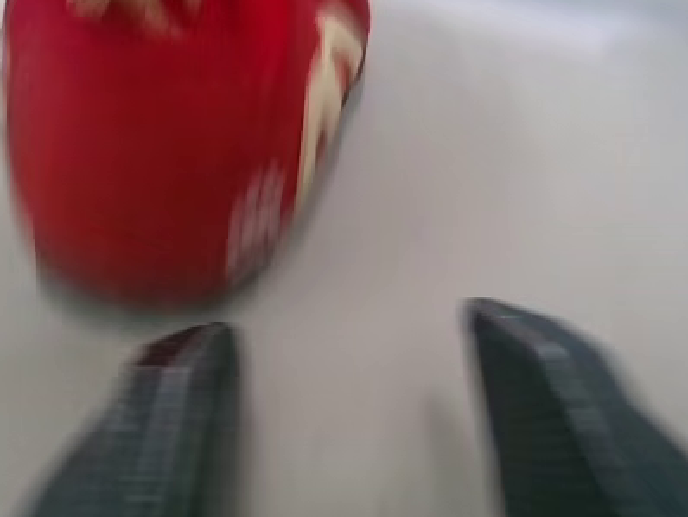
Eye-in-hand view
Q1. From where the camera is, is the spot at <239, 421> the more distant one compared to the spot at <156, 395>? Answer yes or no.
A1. yes

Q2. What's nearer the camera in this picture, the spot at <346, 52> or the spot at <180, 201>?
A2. the spot at <180, 201>

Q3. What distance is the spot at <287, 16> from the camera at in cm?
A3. 11.0 cm

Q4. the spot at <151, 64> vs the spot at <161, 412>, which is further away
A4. the spot at <151, 64>

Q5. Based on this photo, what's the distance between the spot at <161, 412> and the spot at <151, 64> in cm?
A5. 5.8 cm

